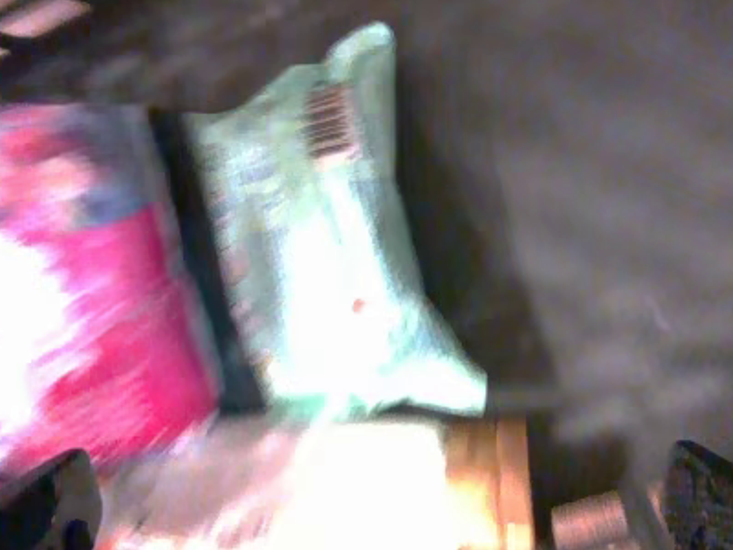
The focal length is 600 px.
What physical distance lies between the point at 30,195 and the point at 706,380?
0.776 feet

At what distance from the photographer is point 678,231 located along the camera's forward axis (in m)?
0.205

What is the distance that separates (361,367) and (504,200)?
78 mm

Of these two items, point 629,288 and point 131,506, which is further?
point 131,506

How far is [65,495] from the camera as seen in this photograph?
86 millimetres

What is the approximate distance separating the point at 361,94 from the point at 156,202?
3.04 inches

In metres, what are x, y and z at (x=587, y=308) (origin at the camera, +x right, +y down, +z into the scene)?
(0.081, 0.012, 0.216)

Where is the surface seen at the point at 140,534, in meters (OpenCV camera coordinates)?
(-0.086, 0.099, 0.229)

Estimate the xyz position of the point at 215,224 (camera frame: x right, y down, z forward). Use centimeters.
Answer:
(-5.7, -1.9, 22.7)

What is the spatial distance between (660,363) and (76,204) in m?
0.206

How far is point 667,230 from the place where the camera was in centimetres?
20.5

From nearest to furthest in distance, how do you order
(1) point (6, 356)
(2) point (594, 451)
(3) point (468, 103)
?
(1) point (6, 356), (3) point (468, 103), (2) point (594, 451)

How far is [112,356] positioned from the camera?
18.7 centimetres

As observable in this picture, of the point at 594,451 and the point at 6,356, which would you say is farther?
the point at 594,451

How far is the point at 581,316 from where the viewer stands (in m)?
0.217

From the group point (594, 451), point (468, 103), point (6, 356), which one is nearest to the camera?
point (6, 356)

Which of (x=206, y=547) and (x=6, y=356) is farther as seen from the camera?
(x=206, y=547)

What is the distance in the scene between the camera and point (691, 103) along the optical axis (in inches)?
7.65

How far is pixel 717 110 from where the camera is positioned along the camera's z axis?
0.634ft

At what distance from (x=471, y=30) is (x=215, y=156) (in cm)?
9.7

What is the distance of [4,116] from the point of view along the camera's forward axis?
0.581 feet

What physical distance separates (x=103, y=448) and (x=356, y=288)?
0.310 ft

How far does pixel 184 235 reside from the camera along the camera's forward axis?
23.2cm
